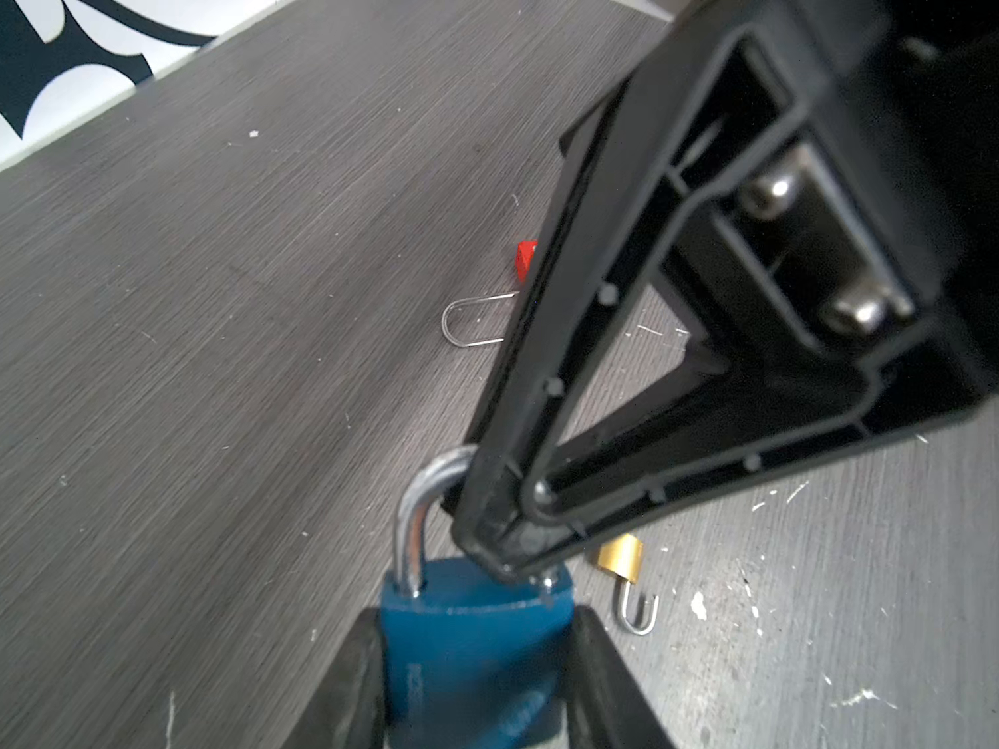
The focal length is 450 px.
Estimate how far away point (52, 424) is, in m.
0.24
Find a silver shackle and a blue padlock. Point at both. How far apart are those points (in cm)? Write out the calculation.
Silver shackle: at (444, 469), depth ≈ 8.3 cm
Blue padlock: at (475, 636), depth ≈ 8.2 cm
Gap in the image plane ≈ 2.9 cm
Depth gap = 8.3 - 8.2 = 0.1 cm
Straight-line distance = √(gap in the image plane² + depth gap²) = √(2.9² + 0.1²) = 2.9 cm
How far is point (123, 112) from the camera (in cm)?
35.5
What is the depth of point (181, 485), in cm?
22.9
